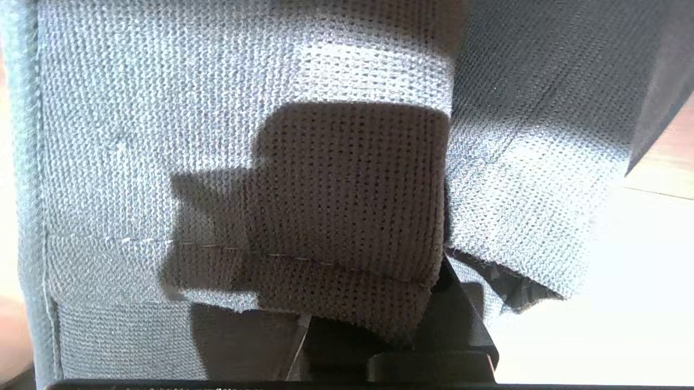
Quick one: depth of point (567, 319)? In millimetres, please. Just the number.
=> 432
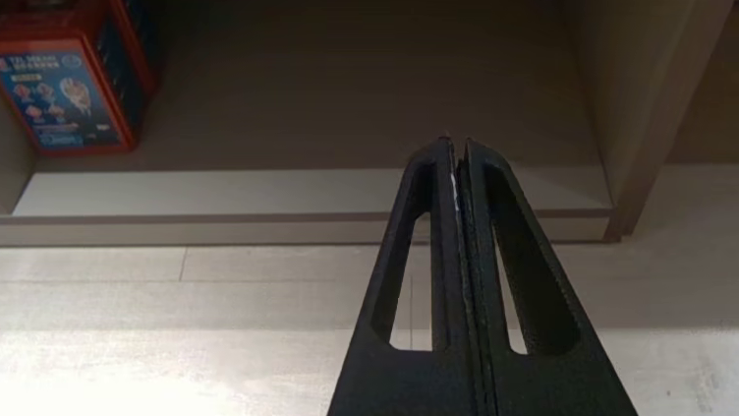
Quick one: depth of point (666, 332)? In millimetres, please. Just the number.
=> 772
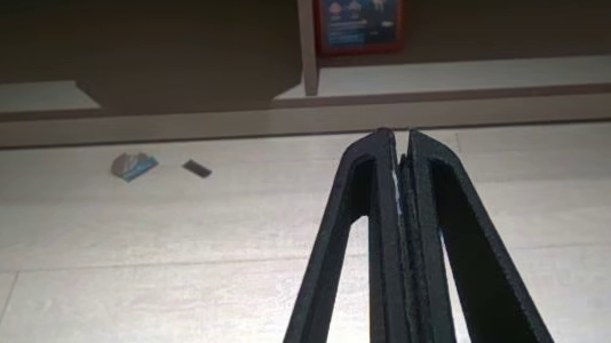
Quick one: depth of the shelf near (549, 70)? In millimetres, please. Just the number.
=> 1127
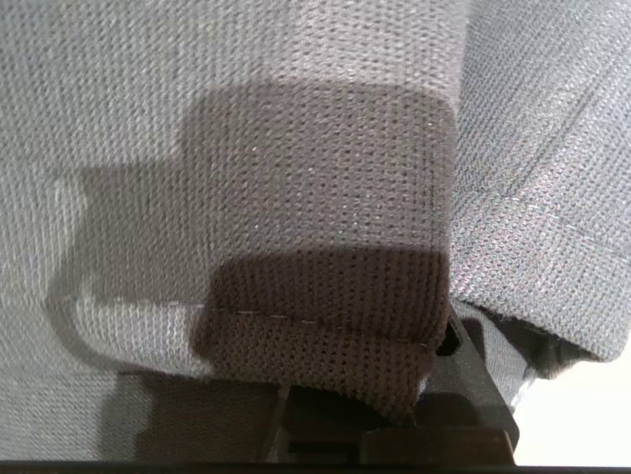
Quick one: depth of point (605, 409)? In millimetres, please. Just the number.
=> 541
